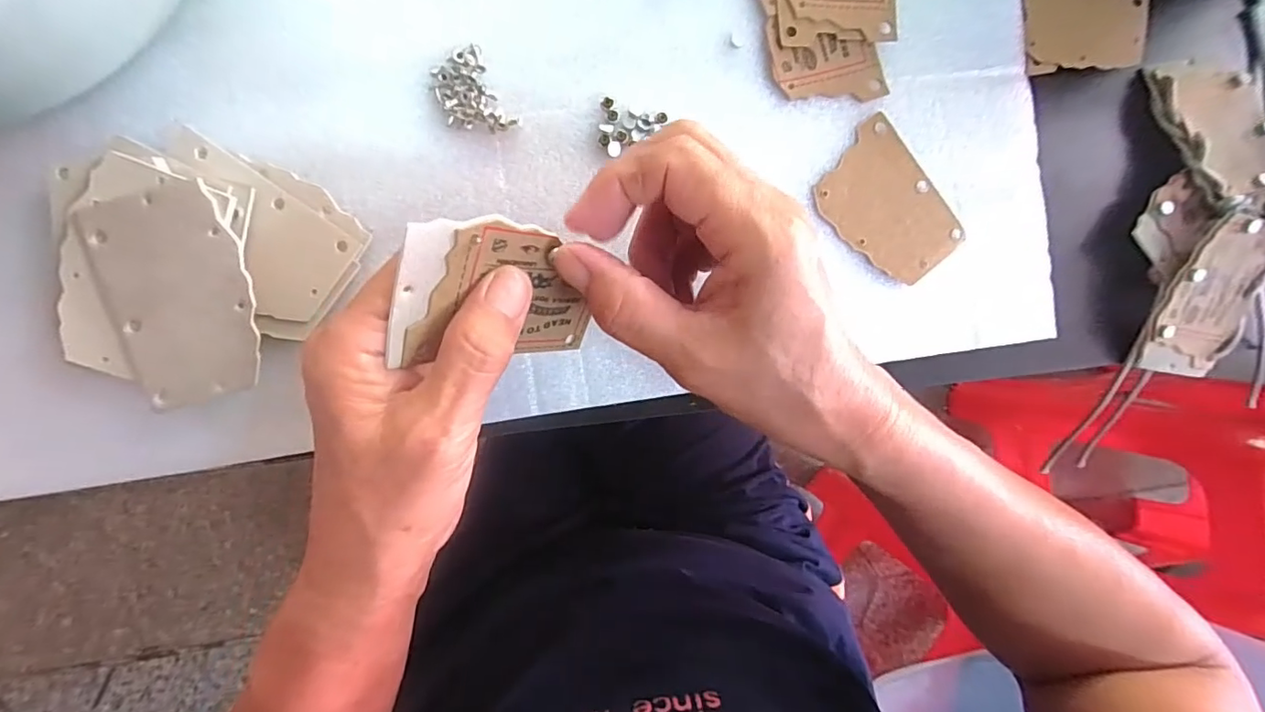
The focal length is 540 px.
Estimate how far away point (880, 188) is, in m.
0.268
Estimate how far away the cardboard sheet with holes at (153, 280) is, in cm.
21.8
